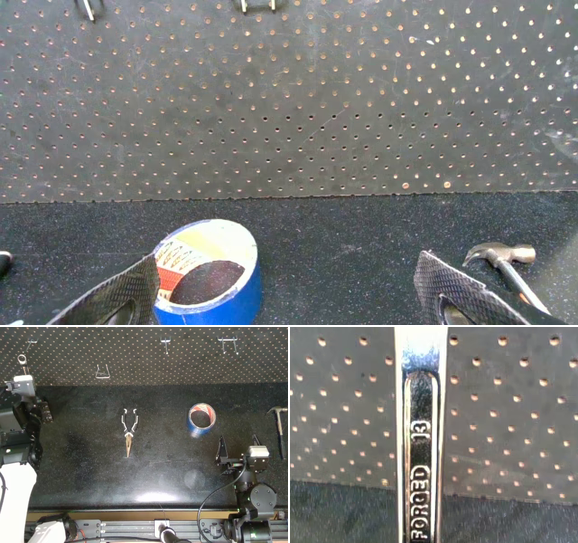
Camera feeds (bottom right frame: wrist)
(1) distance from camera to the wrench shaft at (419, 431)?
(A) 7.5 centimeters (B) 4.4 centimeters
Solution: A
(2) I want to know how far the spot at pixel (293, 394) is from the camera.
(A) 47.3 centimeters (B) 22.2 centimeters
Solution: B
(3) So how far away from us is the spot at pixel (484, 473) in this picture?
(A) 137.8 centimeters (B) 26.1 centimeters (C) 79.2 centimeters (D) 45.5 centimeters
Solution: B
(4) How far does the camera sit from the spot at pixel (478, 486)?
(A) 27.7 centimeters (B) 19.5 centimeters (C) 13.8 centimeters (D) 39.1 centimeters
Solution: A
